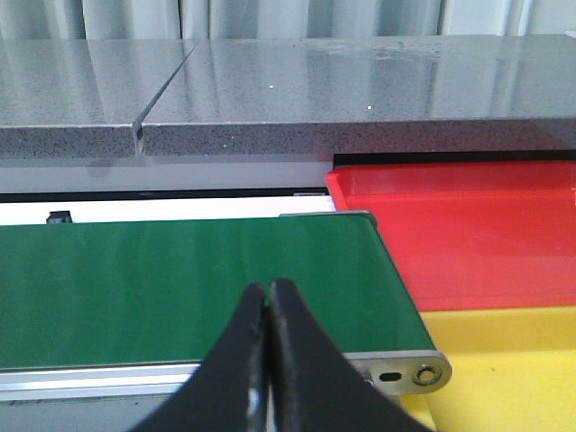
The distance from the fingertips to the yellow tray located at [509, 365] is 28.6 centimetres.
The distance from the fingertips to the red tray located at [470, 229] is 43.3 centimetres.
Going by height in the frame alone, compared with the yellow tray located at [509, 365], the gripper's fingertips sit higher.
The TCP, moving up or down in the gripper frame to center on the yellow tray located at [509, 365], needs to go 15.9 centimetres down.
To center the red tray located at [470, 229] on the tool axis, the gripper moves 20.7 centimetres right and 14.2 centimetres down.
